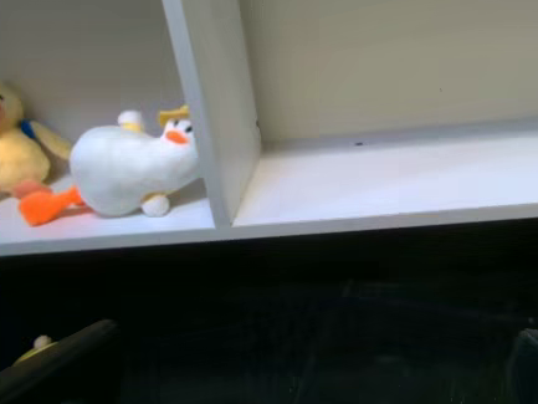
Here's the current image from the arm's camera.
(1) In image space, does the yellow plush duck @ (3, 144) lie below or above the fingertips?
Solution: above
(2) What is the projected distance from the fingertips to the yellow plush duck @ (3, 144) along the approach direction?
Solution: 0.301 m
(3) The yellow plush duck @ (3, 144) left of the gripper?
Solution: yep
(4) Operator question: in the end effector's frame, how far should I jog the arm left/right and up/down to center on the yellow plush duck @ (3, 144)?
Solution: left by 0.317 m, down by 0.062 m
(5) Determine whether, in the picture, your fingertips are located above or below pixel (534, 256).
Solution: below
